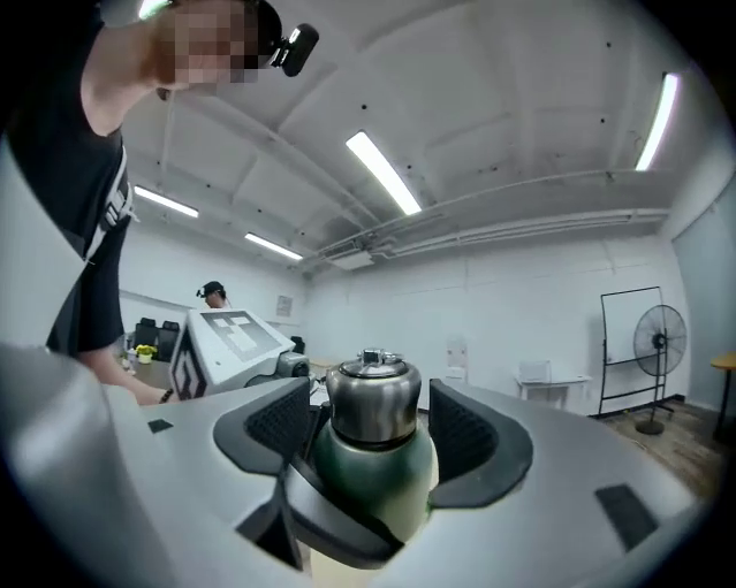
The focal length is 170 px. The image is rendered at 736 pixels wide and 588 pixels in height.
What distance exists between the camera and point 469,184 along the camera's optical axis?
231.3 cm

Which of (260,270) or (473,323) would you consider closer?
(473,323)

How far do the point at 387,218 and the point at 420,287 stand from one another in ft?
4.801

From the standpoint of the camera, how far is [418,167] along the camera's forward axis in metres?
2.152

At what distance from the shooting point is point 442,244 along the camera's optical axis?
8.120ft

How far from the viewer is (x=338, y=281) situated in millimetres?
4390

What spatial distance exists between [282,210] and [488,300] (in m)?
3.836

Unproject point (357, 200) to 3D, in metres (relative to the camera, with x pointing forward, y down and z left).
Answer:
(2.582, -1.486, 0.166)

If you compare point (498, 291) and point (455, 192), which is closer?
point (498, 291)

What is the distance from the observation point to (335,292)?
4322 mm

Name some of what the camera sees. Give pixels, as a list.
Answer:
- steel lid (370, 401)

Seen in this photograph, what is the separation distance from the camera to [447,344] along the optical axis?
2476 mm

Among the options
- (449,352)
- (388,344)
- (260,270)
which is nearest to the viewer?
(449,352)

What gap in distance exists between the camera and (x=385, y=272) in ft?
11.721

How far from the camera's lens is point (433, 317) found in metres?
2.733

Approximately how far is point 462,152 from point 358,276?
3056 mm

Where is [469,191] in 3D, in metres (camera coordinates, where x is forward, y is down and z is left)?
(2.441, -1.728, -1.696)

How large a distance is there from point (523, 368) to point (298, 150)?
3664 millimetres
